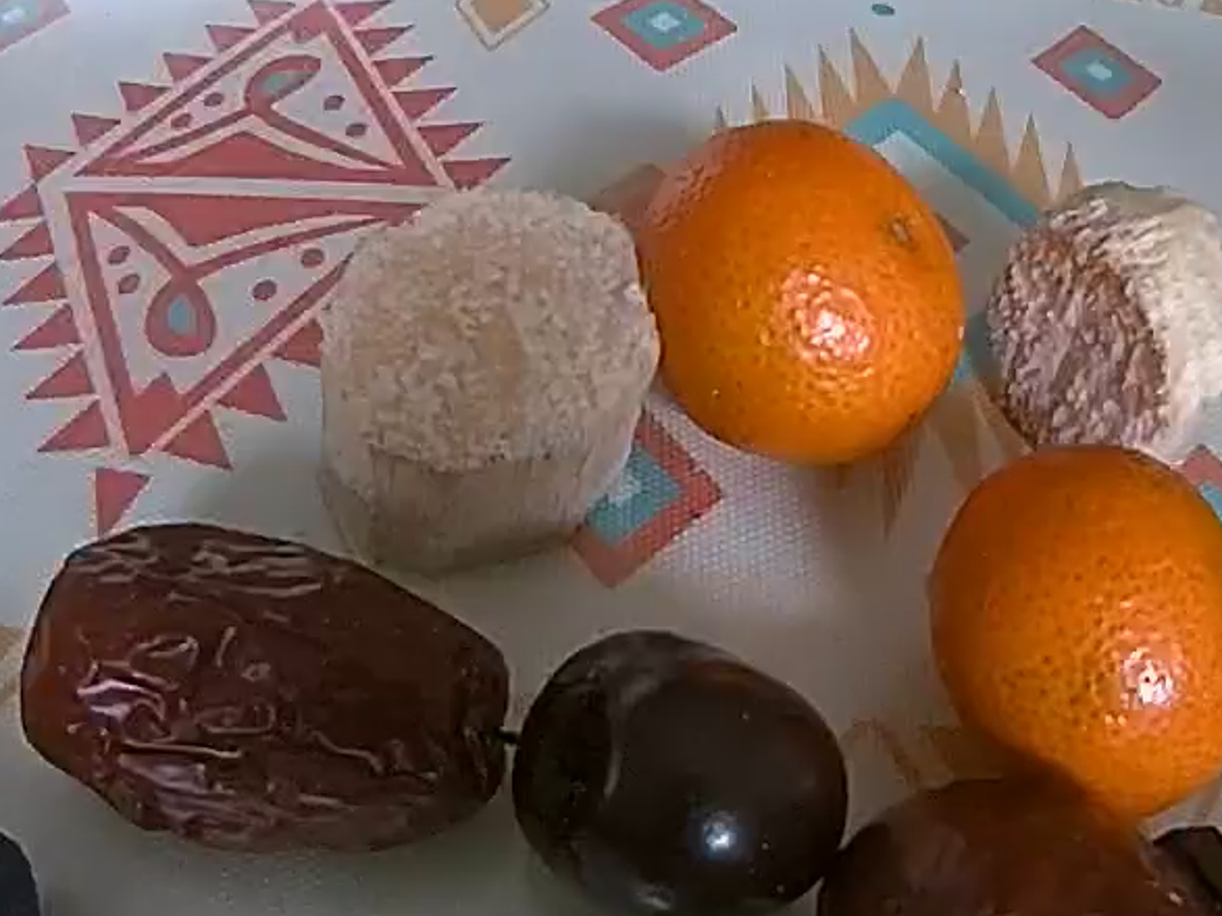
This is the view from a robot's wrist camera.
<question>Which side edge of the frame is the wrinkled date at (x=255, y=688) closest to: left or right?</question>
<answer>Left</answer>
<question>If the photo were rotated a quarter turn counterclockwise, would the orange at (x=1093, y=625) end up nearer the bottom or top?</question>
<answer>Top</answer>
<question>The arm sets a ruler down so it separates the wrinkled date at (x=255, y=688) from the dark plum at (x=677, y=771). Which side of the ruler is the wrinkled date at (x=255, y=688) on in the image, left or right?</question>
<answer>Left</answer>
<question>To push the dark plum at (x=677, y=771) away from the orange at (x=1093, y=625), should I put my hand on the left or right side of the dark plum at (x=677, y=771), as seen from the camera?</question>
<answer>Right</answer>
